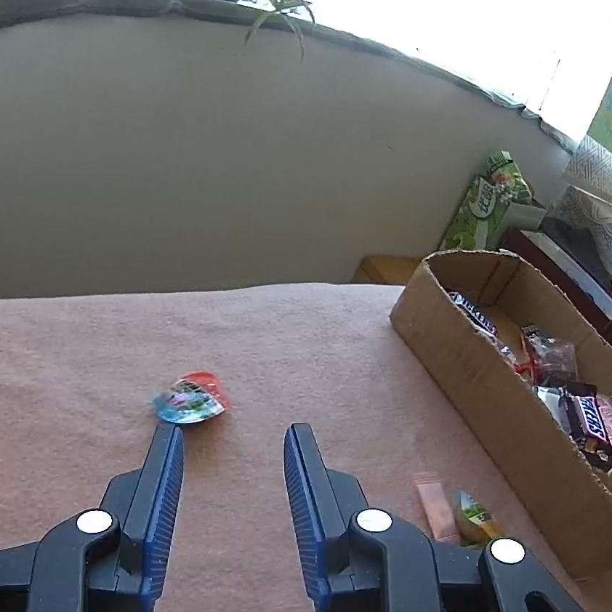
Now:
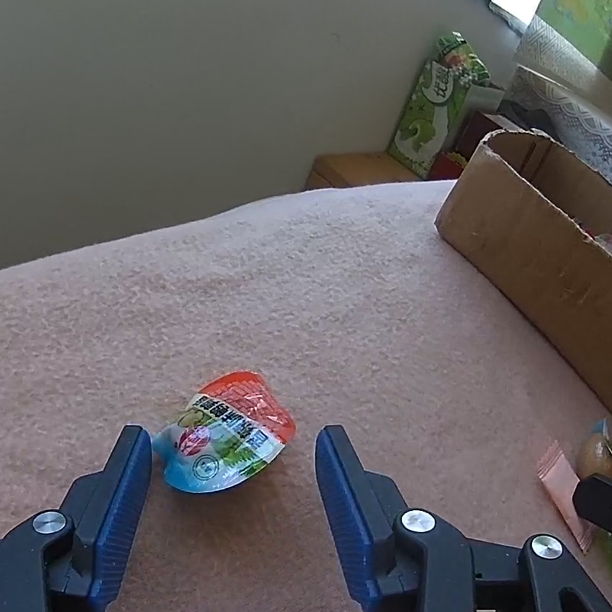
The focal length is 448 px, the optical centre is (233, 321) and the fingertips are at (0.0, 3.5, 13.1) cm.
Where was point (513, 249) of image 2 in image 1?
[433, 338]
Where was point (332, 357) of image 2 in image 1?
[274, 382]
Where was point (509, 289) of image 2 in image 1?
[432, 368]
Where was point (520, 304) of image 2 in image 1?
[438, 379]
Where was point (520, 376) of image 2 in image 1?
[414, 426]
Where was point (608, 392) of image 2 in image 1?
[495, 450]
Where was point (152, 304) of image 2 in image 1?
[175, 332]
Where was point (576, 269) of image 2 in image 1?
[470, 355]
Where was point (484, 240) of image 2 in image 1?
[416, 331]
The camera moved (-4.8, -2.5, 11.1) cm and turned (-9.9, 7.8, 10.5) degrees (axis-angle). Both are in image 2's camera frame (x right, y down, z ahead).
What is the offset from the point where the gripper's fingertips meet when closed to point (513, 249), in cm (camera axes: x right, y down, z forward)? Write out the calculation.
In image 1: (433, 338)
Lens distortion: too large to triangulate
Depth by eye ≈ 19.5 cm
Right of the camera ≈ 14.3 cm
Down from the camera ≈ -3.7 cm
From the fingertips = (right, down, depth) - fingertips = (14.3, -3.7, 19.5) - (0.0, 3.5, 13.1) = (14.3, -7.2, 6.4) cm
Would closing now pinch that exact spot? no
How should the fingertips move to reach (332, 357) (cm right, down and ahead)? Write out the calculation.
In image 1: (274, 382)
Lens distortion: small
Corrected for the turn = (274, 382) rotated by (9.9, -7.8, -10.5) degrees = (216, 302)
Shift in x = 216 - 332 = -116 px
Pixels from centre = 216 - 233 = -17 px
Depth = (focal length · move right - pixels from centre · move ahead) / shift = (448 · (-4.8) - (-17) · 11.1) / (-116) = (-2150.4 - (-188.7)) / (-116) = -1961.7 / (-116) = 16.9 cm
Right of the camera = (x - centre x) · depth / focal length = (332 - 233) · 16.9 / 448 = 3.7 cm
Down from the camera = (y - centre y) · depth / focal length = (357 - 321) · 16.9 / 448 = 1.4 cm
From the fingertips = (right, down, depth) - fingertips = (3.7, 1.4, 16.9) - (0.0, 3.5, 13.1) = (3.7, -2.1, 3.8) cm
Would closing now pinch that exact spot? no
